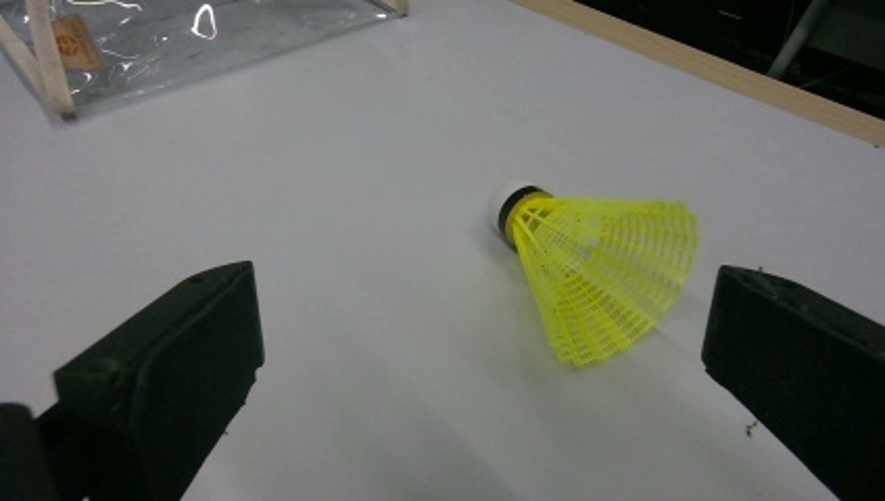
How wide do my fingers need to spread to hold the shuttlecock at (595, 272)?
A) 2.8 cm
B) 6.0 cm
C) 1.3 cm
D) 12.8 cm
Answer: B)
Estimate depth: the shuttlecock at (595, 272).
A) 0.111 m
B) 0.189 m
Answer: B)
